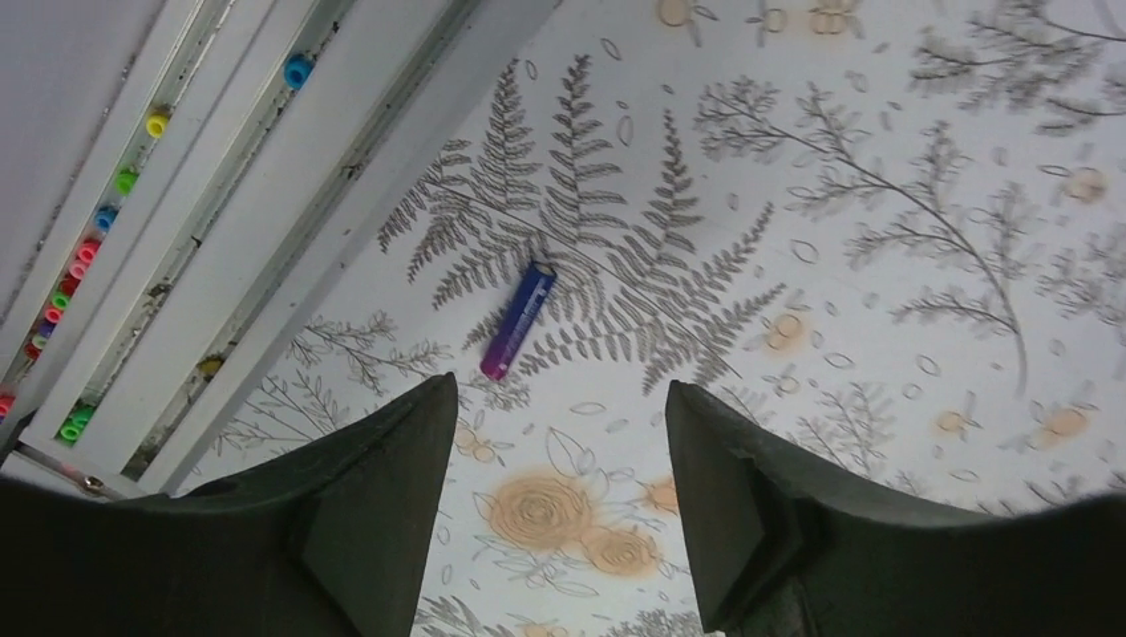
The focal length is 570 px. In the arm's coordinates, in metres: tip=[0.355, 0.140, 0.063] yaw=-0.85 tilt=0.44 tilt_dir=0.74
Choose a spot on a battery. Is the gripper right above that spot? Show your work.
Battery: pixel (537, 282)
Going straight down, the gripper lands at: (560, 318)
Gap right in the picture ≈ -0.007 m
Gap up in the picture ≈ 0.014 m
Picture right, in the arm's axes = (cos(yaw), sin(yaw)) = (cos(-0.85), sin(-0.85)) = (0.660, -0.751)
Picture up, in the arm's axes = (-sin(yaw), cos(yaw)) = (0.751, 0.660)
Move = gap right × picture right + gap up × picture up = -0.007 × (0.660, -0.751) + 0.014 × (0.751, 0.660) = (0.006, 0.014) m
New position = tip + move = (0.355, 0.140) + (0.006, 0.014) = (0.361, 0.154) m
Length of the move = √(0.006² + 0.014²) = 0.015 m
Lined up (within 0.02 m)? 0.015 < 0.02, so yes
